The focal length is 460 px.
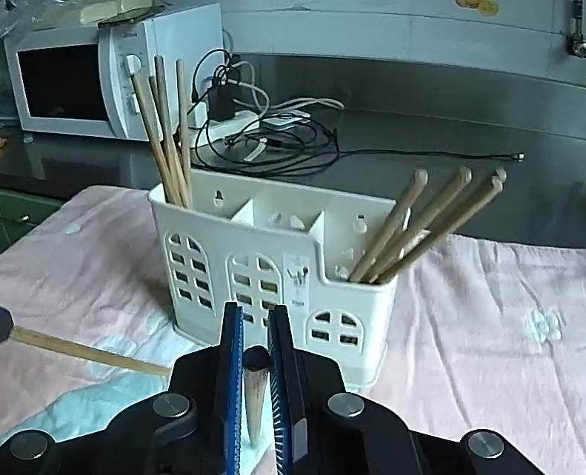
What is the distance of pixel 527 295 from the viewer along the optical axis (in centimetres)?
44.4

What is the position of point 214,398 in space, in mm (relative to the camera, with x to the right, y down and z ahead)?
(-15, 32, 86)

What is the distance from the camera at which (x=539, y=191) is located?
67.9 cm

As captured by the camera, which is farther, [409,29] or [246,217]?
[409,29]

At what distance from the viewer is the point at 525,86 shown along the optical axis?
89.0 centimetres

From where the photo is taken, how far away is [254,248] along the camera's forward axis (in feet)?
1.039

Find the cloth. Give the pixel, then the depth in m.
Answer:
(510, 365), 0.368 m

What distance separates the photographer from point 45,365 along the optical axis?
36.7cm

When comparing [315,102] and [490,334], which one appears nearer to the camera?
[490,334]

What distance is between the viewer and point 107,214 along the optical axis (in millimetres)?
602

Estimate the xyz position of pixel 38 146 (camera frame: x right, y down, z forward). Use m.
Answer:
(-0.566, -0.197, 0.889)

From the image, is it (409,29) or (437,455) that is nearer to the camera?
(437,455)

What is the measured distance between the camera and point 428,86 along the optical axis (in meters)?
0.961

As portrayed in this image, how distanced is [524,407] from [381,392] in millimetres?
125

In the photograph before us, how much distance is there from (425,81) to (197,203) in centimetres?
75.7

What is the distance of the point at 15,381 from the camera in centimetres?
34.6

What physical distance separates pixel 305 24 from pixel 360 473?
106.0 centimetres

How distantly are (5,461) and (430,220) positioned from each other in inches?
8.59
